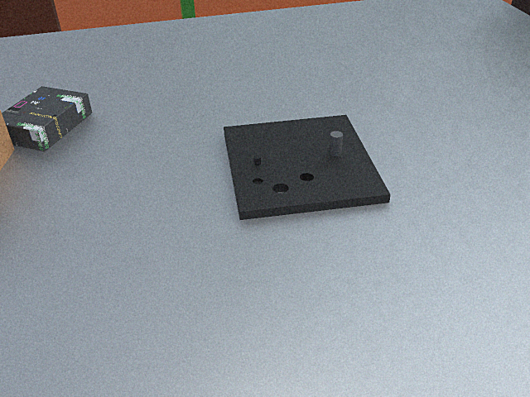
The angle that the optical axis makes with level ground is 38 deg.
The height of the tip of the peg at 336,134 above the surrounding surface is 0.02 meters.
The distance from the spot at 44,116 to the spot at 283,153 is 0.23 meters.
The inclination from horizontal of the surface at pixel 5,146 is 90 deg.
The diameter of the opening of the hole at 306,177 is 0.01 meters.
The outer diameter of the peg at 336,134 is 0.01 meters.
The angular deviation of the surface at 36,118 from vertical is 90 deg.
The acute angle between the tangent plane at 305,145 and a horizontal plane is 0 deg.
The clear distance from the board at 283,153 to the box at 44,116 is 0.15 meters.
